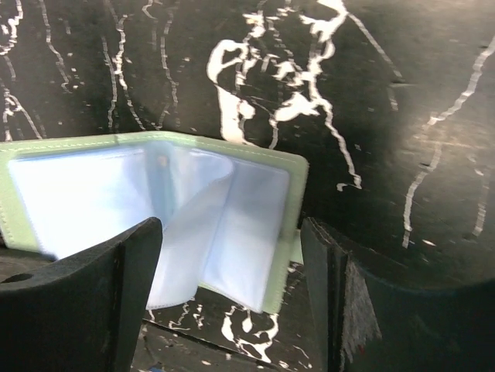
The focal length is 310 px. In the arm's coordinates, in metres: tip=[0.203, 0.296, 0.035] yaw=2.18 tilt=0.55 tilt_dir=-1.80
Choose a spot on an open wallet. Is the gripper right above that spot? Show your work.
Open wallet: pixel (290, 225)
Going straight down, the gripper lands at: (244, 206)
Gap right in the picture ≈ 0.025 m
Gap up in the picture ≈ -0.008 m
Picture right, in the arm's axes = (cos(yaw), sin(yaw)) = (cos(2.18), sin(2.18)) = (-0.572, 0.820)
Picture up, in the arm's axes = (-sin(yaw), cos(yaw)) = (-0.820, -0.572)
Move = gap right · picture right + gap up · picture up = 0.025 · (-0.572, 0.820) + (-0.008) · (-0.820, -0.572) = (-0.008, 0.025) m
Goal = tip + move = (0.203, 0.296) + (-0.008, 0.025) = (0.195, 0.321) m
Length of the move = √((-0.008)² + 0.025²) = 0.026 m
Lined up (within 0.02 m)? 0.026 ≥ 0.02, so no
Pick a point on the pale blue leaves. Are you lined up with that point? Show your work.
Pale blue leaves: pixel (225, 241)
Going straight down, the gripper lands at: (244, 206)
Gap right in the picture ≈ -0.011 m
Gap up in the picture ≈ -0.025 m
Picture right, in the arm's axes = (cos(yaw), sin(yaw)) = (cos(2.18), sin(2.18)) = (-0.572, 0.820)
Picture up, in the arm's axes = (-sin(yaw), cos(yaw)) = (-0.820, -0.572)
Move = gap right · picture right + gap up · picture up = -0.011 · (-0.572, 0.820) + (-0.025) · (-0.820, -0.572) = (0.027, 0.005) m
Goal = tip + move = (0.203, 0.296) + (0.027, 0.005) = (0.230, 0.301) m
Length of the move = √(0.027² + 0.005²) = 0.027 m
Lined up (within 0.02 m)? 0.027 ≥ 0.02, so no
